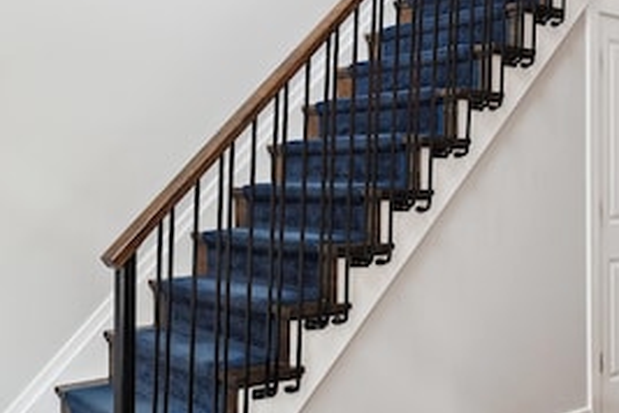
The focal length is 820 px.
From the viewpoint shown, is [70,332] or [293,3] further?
[293,3]

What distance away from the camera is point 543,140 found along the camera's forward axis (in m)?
3.88

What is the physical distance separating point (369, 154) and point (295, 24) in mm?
1169

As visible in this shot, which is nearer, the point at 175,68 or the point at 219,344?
the point at 219,344

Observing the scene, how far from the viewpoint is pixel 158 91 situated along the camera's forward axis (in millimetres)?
3393

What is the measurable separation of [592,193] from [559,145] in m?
0.36

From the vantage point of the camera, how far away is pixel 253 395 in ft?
8.82

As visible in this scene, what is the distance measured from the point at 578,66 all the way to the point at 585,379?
4.75ft

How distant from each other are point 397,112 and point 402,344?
0.95 m

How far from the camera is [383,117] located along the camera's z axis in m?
3.61

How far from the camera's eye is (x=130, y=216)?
3.30m

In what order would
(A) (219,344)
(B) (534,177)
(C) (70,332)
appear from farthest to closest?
(B) (534,177)
(C) (70,332)
(A) (219,344)

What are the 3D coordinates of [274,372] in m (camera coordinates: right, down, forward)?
(-0.12, 0.54, 2.73)

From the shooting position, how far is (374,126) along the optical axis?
310 cm

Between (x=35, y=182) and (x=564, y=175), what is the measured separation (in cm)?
238

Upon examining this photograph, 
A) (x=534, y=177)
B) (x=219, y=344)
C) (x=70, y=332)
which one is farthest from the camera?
(x=534, y=177)

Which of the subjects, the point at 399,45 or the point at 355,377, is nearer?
the point at 355,377

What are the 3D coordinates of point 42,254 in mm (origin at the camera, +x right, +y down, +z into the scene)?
(-1027, 186, 3061)

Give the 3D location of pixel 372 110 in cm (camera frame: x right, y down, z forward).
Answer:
(20, -34, 294)

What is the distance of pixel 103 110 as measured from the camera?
3.21 meters

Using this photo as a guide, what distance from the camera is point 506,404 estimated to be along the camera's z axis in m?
3.73

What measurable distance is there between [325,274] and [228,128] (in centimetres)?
64

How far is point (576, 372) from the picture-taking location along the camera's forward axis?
4109 millimetres
